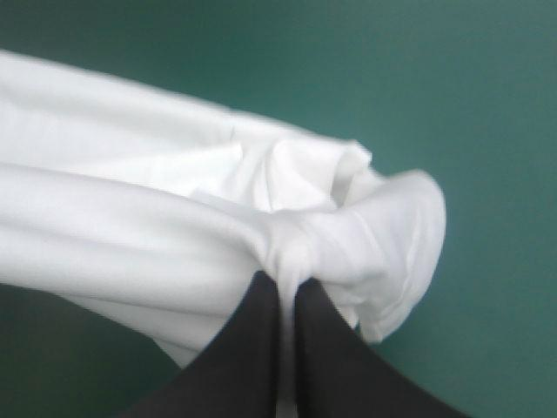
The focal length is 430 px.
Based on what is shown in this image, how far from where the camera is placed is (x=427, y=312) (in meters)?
0.259

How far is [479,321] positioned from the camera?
25.3 centimetres

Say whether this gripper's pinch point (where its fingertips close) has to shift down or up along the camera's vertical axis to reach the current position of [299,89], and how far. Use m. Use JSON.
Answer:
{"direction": "up", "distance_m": 0.105}

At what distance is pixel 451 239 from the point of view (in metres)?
0.268

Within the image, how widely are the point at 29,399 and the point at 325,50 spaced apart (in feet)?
1.042

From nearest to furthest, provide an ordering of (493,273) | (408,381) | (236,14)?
(408,381) → (493,273) → (236,14)

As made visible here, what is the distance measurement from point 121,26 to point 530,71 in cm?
31.3

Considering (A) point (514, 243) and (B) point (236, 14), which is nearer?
(A) point (514, 243)

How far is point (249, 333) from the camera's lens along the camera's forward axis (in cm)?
8.6

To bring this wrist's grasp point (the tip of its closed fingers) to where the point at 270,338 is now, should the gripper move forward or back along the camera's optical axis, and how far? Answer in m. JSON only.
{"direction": "back", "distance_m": 0.036}

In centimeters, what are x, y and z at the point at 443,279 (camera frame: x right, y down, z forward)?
(10.1, 5.5, 26.3)

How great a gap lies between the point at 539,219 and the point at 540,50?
118mm

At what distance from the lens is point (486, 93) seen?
0.957 feet

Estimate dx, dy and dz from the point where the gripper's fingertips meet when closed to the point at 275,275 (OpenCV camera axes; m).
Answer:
(-0.002, -0.010, -0.012)

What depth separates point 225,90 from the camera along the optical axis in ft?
1.068

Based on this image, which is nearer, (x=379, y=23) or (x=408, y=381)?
(x=408, y=381)

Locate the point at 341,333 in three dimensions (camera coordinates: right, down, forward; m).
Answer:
(0.013, 0.029, 0.085)

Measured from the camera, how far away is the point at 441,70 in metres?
0.302

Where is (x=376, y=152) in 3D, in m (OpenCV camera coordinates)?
(0.067, -0.024, 0.292)

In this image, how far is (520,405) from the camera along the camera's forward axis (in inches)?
9.43

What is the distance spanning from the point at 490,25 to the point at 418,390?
310 millimetres

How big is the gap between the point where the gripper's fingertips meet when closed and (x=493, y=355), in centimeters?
18.6

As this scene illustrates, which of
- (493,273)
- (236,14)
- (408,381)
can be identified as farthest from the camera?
(236,14)

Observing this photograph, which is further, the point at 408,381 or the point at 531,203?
the point at 531,203

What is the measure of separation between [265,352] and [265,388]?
14 mm

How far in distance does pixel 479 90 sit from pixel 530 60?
0.131 feet

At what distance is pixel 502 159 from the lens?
0.908ft
